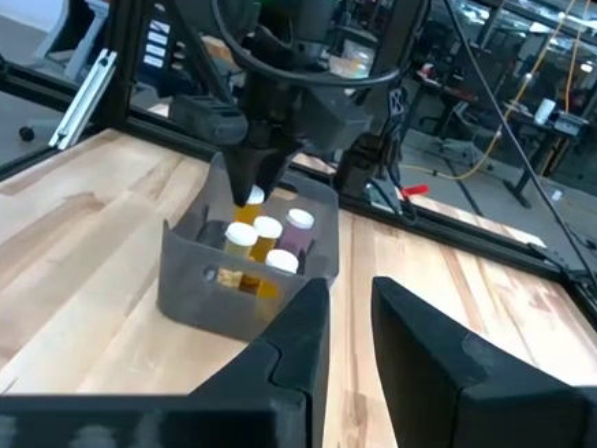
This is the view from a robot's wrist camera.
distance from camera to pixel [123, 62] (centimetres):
60.9
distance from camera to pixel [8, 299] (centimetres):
32.7
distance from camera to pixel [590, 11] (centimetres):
394.9
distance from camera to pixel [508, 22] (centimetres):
406.1
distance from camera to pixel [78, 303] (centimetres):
34.4
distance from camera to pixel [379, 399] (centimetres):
35.4
